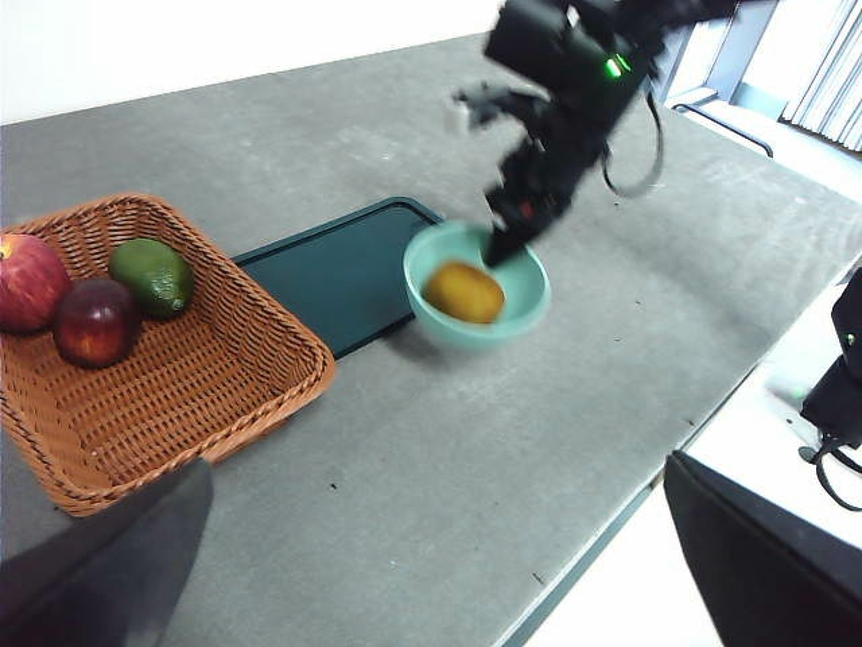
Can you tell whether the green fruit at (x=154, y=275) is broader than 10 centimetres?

No

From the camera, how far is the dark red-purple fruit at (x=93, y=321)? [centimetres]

44.9 centimetres

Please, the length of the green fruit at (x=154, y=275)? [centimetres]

7.5 centimetres

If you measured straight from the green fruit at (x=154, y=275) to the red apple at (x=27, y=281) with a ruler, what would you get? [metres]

0.085 metres

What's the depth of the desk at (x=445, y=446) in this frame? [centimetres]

48.9 centimetres

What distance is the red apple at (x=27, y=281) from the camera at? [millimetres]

456 millimetres

